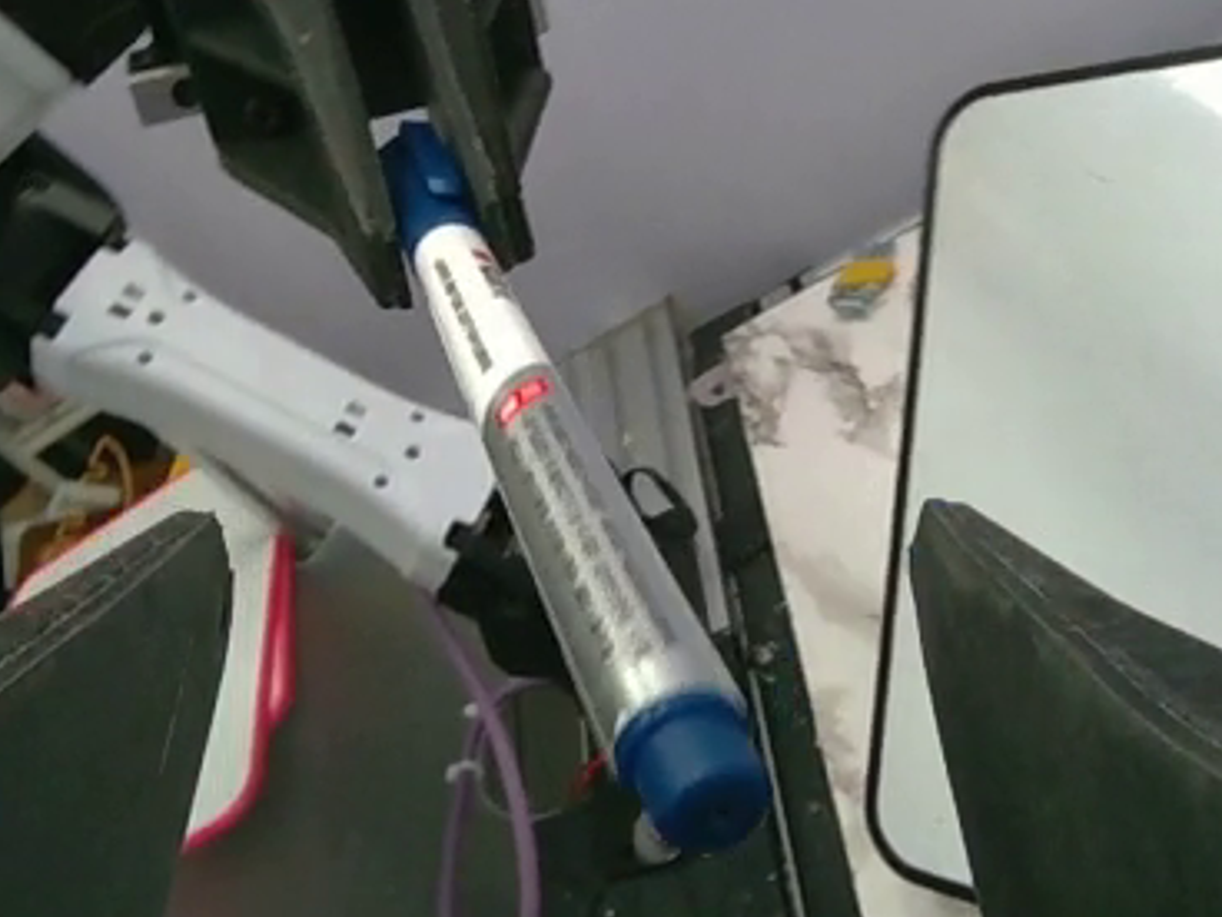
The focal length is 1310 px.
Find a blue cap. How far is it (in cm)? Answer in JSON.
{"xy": [685, 755], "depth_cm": 9.2}
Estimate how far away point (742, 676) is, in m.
0.63
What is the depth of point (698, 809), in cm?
9.1
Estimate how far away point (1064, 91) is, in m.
0.48
